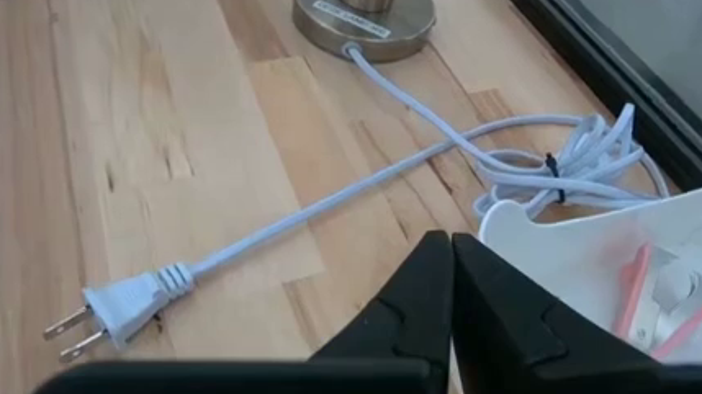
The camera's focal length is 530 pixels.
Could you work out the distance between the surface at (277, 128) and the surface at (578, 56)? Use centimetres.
about 22.2 centimeters
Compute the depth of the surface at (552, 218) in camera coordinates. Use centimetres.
about 27.3 centimeters
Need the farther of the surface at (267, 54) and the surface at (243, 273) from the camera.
the surface at (267, 54)
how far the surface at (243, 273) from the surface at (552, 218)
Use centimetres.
about 15.8 centimeters
